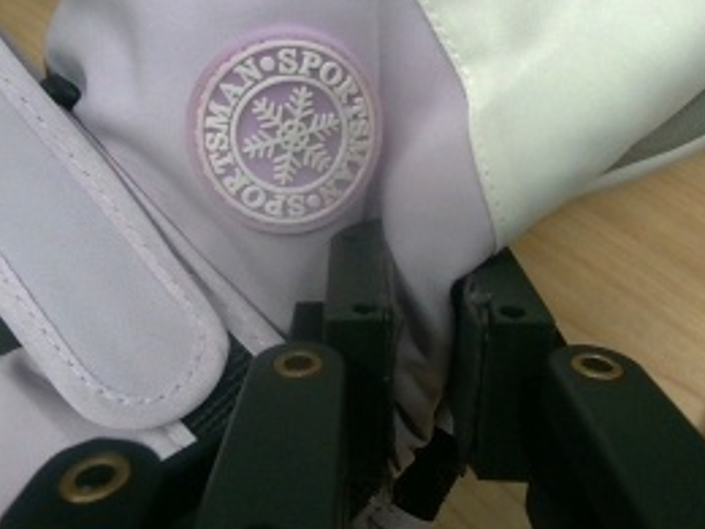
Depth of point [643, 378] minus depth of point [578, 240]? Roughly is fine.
-104 millimetres
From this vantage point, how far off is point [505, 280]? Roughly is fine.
83 millimetres
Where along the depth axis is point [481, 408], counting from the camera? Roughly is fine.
78 millimetres
